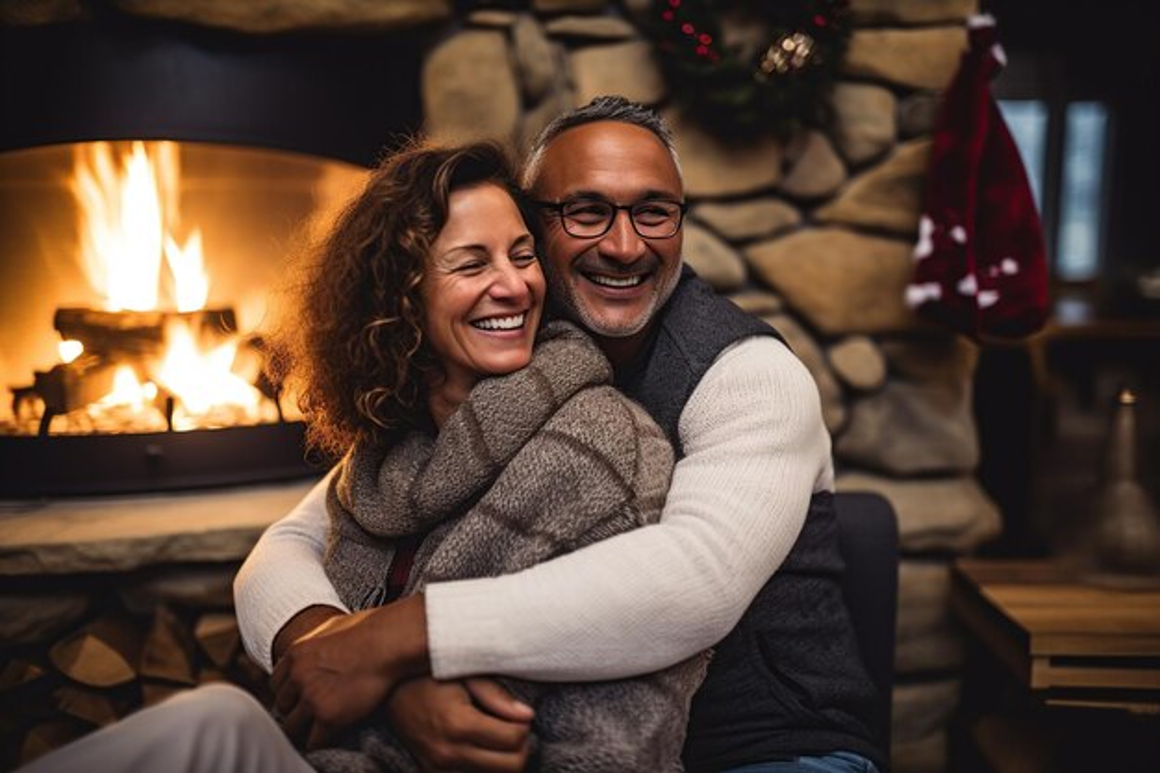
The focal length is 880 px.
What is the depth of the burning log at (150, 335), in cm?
188.2
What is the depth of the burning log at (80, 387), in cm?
188.0
